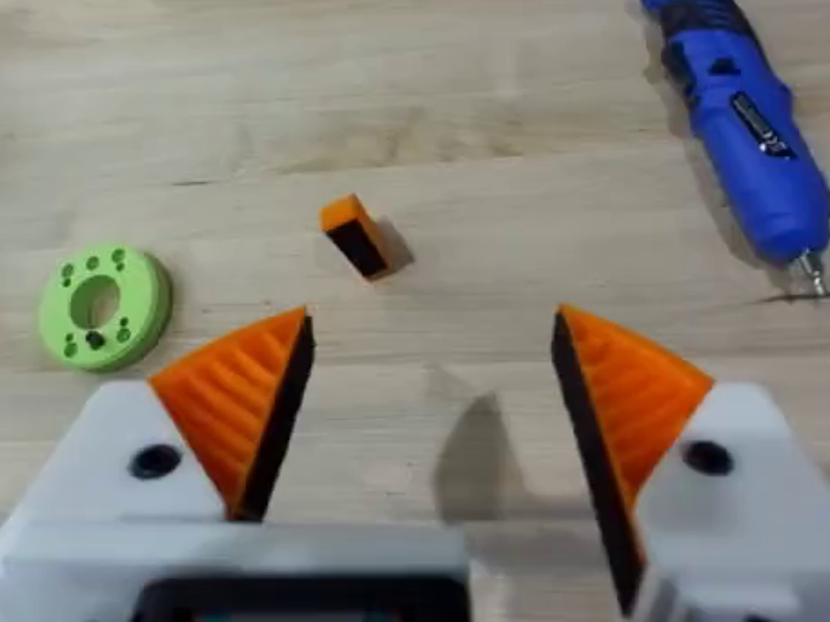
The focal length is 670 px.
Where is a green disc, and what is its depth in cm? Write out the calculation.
Position in the image: (101, 333)
Edges: (74, 367), (134, 249)
Apparent span = sqrt((134 - 74)^2 + (367 - 249)^2) = 132 px
Real span ≈ 8.6 cm
Distance = focal length * real span / apparent span = 670 * 8.6 / 132 = 43.7 cm
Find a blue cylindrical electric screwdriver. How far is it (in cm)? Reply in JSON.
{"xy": [739, 100], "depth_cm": 37.3}
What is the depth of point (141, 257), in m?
0.45
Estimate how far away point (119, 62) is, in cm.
53.1
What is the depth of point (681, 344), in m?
0.38
